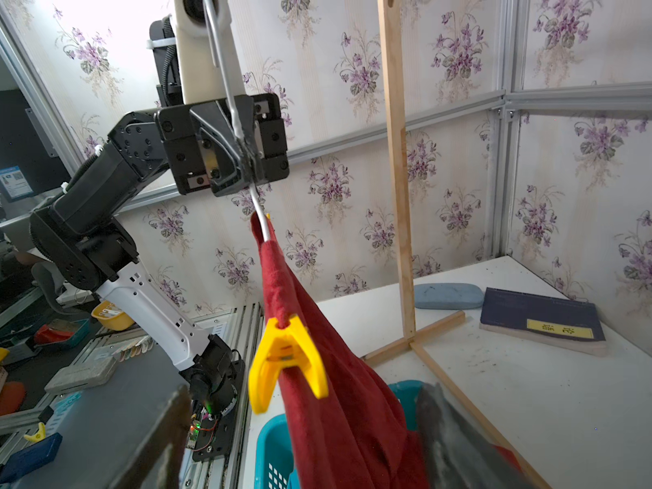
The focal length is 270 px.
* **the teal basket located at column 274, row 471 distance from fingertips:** 0.372 m
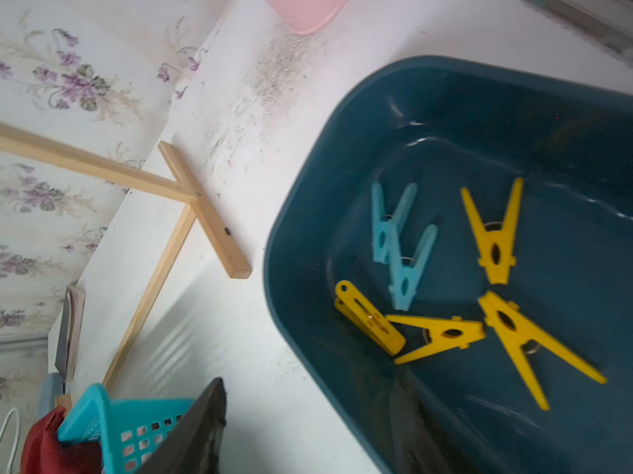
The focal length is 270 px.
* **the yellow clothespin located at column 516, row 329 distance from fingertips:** 0.121 m
